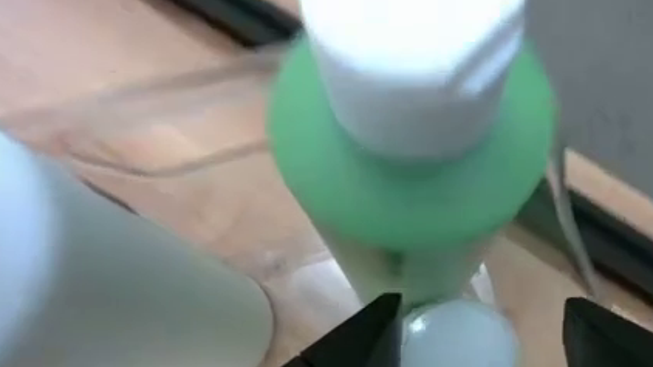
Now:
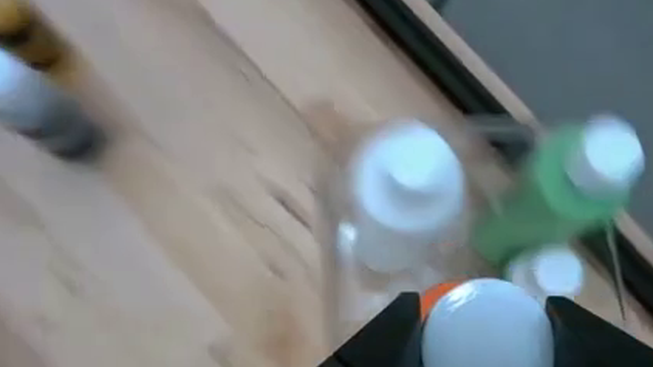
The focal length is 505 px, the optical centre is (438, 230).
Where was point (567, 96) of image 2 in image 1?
[539, 66]
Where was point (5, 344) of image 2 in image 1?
out of view
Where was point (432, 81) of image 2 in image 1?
[251, 53]
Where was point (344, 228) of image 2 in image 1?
hidden
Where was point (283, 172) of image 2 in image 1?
hidden
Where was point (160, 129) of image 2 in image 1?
out of view
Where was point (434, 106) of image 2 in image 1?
[260, 90]
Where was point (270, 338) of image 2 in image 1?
out of view
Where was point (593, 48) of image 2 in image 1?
[555, 7]
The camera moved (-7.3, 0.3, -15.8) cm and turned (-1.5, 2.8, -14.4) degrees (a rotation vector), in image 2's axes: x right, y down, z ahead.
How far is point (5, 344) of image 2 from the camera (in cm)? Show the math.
Match in image 1: out of view, so can't triangulate
Estimated depth ≈ 30.6 cm
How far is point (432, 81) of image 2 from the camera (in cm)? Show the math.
Match in image 1: (251, 53)
Lens distortion: small
With the camera's turn undone = (251, 53) rotated by (1.5, -2.8, 14.4) degrees = (274, -11)
Disparity in x = 274 - 432 = -158 px
Pixels from centre = 274 - 438 = -164 px
Depth = (focal length * move right - pixels from centre * move ahead) / disparity = (505 * (-7.3) - (-164) * (-15.8)) / (-158) = (-3686.5 - 2591.2) / (-158) = -6277.7 / (-158) = 39.7 cm
